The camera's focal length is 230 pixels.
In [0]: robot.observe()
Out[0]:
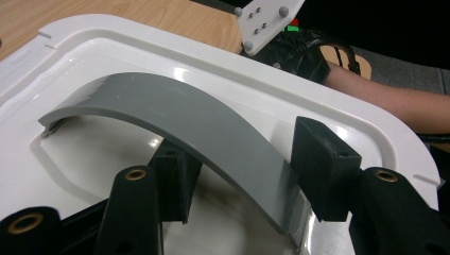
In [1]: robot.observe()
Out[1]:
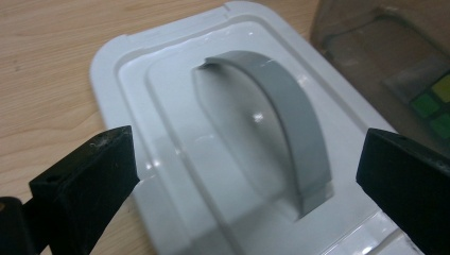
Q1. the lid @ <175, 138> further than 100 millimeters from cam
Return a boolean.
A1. true

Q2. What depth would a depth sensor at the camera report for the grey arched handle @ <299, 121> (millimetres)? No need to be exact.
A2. 118

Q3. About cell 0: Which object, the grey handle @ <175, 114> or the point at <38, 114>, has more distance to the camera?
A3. point at <38, 114>

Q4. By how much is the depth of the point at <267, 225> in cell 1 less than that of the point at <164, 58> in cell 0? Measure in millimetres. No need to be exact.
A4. 24

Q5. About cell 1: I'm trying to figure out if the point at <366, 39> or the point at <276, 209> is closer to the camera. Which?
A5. point at <276, 209>

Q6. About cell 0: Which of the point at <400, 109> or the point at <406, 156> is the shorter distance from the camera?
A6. point at <406, 156>

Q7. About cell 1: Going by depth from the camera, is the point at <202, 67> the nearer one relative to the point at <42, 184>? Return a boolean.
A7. false

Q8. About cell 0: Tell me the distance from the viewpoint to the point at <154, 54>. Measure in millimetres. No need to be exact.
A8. 161

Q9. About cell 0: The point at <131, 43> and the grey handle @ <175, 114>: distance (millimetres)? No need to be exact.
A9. 107

